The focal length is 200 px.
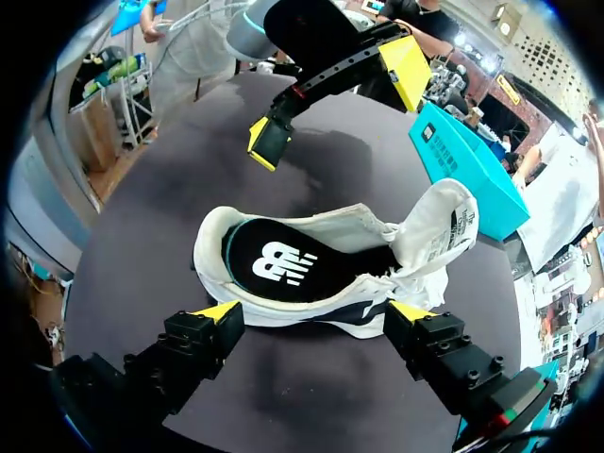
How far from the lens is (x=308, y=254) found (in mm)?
159

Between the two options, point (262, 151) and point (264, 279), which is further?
point (264, 279)

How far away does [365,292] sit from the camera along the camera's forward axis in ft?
0.404

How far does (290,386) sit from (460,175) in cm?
46.6

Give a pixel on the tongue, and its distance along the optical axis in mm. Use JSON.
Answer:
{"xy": [444, 221], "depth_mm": 124}

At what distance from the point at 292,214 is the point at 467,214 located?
0.212m

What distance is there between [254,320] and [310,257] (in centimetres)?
8.1

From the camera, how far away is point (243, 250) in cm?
12.9

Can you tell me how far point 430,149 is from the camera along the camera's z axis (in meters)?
0.432

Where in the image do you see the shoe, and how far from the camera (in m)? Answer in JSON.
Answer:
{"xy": [312, 274], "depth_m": 0.155}

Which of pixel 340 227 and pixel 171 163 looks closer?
pixel 340 227

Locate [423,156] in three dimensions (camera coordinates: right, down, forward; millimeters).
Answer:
(300, -211, 464)

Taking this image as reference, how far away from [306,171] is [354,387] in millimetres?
320

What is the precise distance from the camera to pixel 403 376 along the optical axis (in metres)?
0.185

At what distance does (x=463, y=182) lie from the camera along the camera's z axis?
0.314 metres

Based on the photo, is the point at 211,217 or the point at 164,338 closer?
the point at 164,338

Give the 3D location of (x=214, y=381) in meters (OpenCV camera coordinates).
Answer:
(-0.102, 0.152, 0.140)

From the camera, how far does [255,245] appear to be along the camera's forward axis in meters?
0.136

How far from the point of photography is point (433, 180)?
1.360 ft
